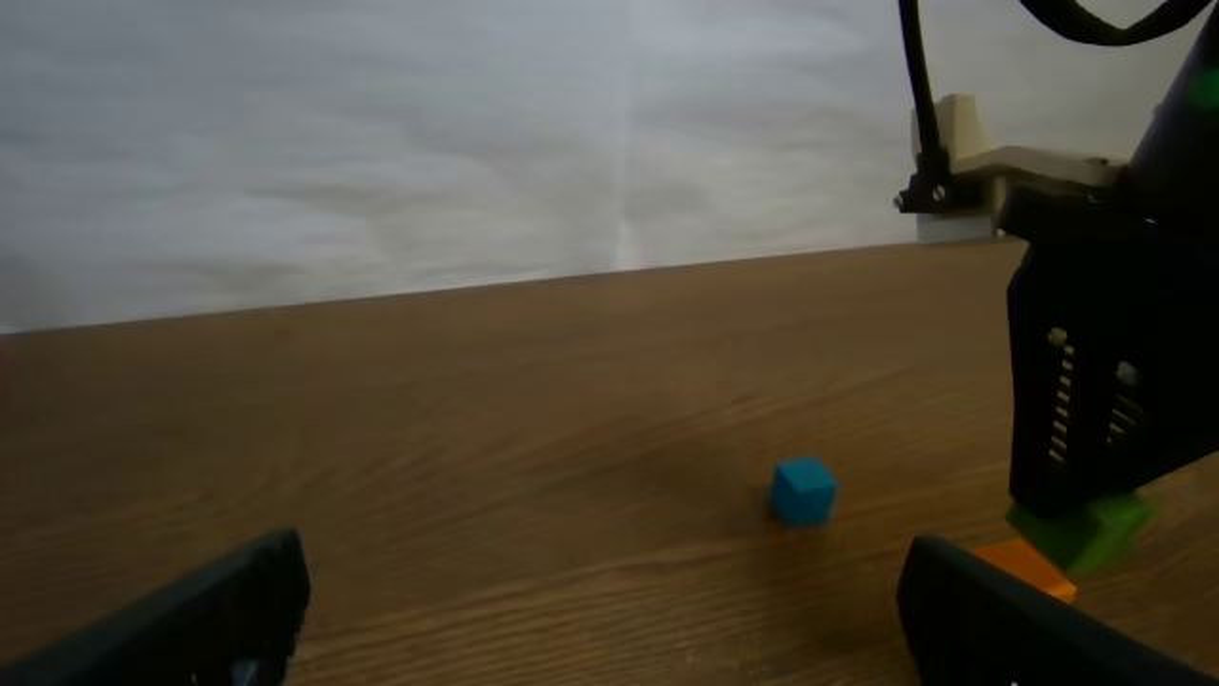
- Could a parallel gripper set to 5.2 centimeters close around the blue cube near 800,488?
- yes
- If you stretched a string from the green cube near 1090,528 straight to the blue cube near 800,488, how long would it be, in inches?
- 6.3 inches
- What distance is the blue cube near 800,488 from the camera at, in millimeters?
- 346 millimeters
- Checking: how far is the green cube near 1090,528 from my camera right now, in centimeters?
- 19.3 centimeters
